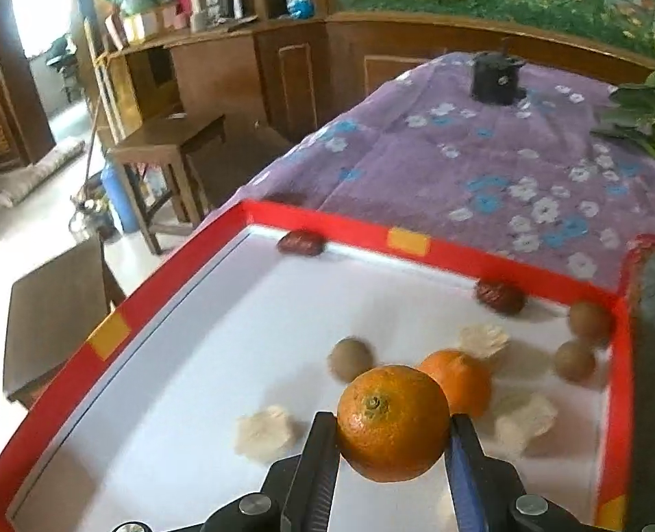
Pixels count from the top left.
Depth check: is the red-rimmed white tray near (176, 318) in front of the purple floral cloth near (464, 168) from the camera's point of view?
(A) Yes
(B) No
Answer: A
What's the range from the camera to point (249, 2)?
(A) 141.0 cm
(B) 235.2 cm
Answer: A
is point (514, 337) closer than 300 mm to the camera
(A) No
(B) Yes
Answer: B
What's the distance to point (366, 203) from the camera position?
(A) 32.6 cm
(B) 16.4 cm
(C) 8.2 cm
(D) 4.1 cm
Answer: A
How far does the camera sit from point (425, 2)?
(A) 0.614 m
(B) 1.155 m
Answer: B
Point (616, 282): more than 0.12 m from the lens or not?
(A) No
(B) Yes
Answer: B
